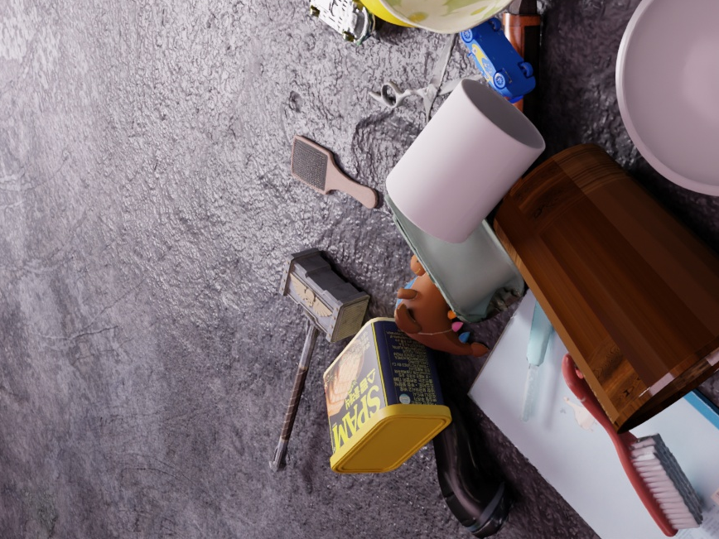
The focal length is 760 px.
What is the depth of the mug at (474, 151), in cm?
55.0
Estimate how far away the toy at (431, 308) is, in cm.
70.8
